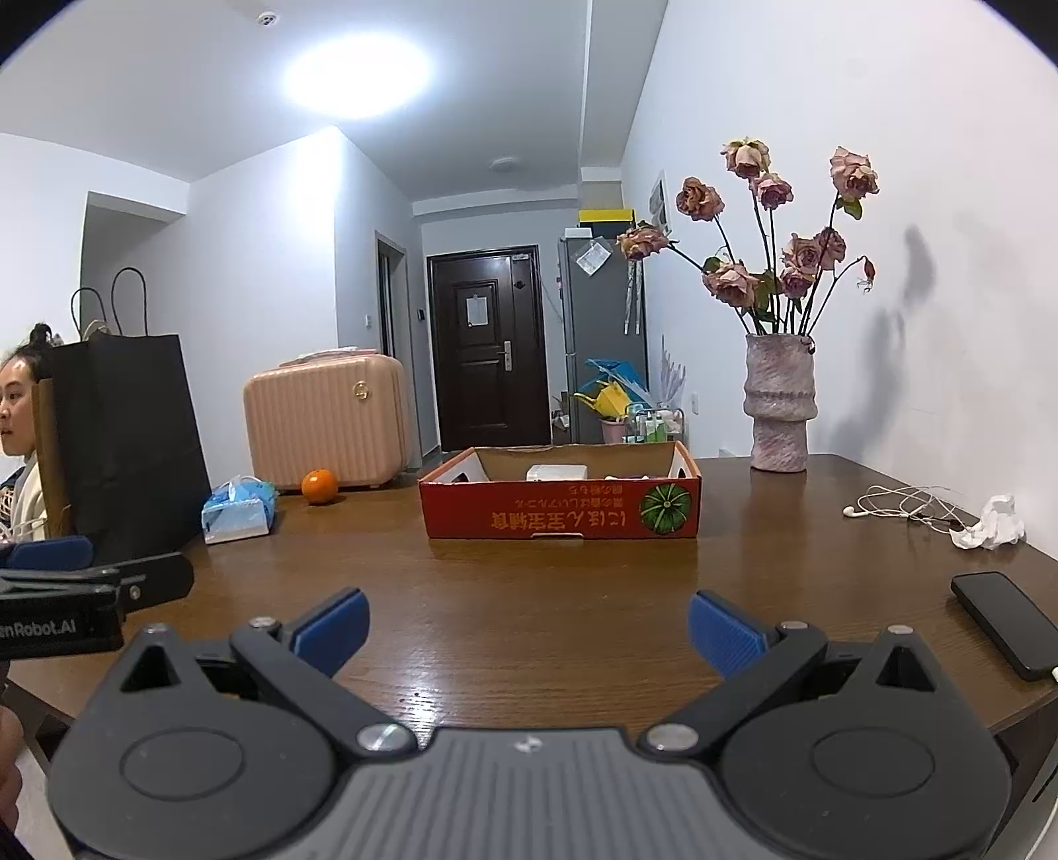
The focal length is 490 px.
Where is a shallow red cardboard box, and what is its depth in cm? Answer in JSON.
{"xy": [479, 494], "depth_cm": 57.1}
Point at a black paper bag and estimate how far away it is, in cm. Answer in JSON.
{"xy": [130, 449], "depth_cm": 50.4}
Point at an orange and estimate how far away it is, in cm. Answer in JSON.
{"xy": [317, 485], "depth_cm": 77.4}
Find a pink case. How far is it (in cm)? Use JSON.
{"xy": [328, 410], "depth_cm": 82.2}
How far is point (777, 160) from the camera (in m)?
0.960
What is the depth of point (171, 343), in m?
0.638
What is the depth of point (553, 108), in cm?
274.8
